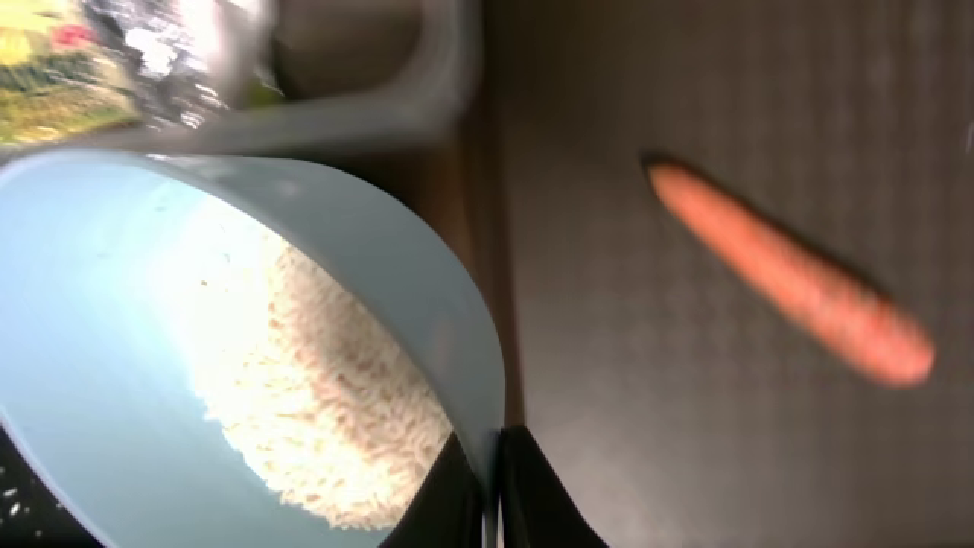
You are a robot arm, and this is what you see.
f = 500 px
Sweeping the gripper from the image's right edge toward its left edge, which object does it meet first, the carrot or the light blue cup?
The carrot.
Two claims: the light blue cup is to the left of the carrot, or the light blue cup is to the right of the carrot, from the camera's view. Which direction appears in the true claim: left or right?
Left.
If you rotated this photo by 180 degrees, would the carrot be the lower of the two, compared with the light blue cup?
Yes.
Were the photo printed and hung upside down on a wall, which of the carrot or the light blue cup would be seen nearer the ceiling?
The light blue cup.
